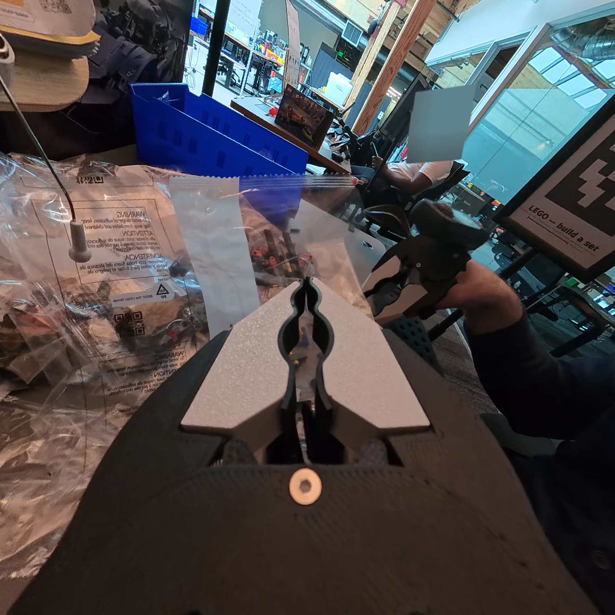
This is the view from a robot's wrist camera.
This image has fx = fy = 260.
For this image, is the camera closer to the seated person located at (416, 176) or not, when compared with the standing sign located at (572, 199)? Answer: no
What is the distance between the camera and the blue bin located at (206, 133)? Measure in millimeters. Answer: ~402 millimeters
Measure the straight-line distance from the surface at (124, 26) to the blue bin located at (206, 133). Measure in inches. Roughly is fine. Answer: ~6 inches
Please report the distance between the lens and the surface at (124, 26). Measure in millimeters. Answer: ~350 millimeters
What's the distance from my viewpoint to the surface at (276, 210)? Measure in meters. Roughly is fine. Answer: ~0.17 meters
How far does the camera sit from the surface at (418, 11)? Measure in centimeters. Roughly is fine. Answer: ~276 centimeters
